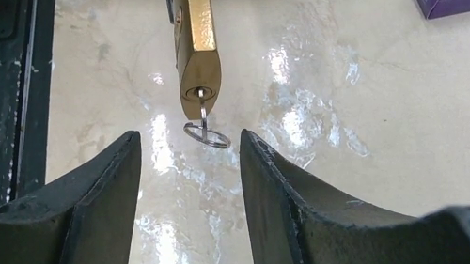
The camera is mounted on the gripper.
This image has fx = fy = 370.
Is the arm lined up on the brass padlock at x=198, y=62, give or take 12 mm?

no

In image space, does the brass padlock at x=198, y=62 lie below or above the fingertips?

above

